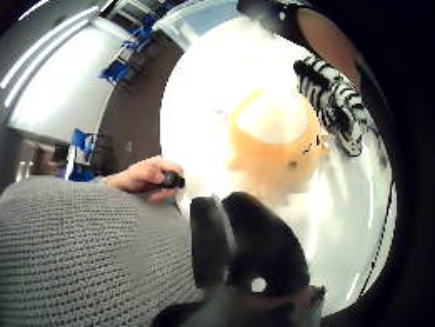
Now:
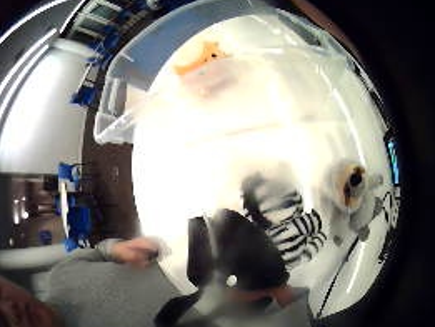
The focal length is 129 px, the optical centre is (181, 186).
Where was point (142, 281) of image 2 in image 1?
[145, 206]
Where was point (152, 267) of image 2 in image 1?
[161, 201]
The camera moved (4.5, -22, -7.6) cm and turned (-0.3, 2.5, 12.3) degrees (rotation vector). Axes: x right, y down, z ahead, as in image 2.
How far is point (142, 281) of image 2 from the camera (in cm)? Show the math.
Same point in image 1: (145, 206)
Lens distortion: too large to triangulate
Estimated depth ≈ 30.7 cm
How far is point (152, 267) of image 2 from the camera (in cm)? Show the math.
Same point in image 1: (161, 201)
Lens distortion: too large to triangulate
Estimated depth ≈ 37.0 cm
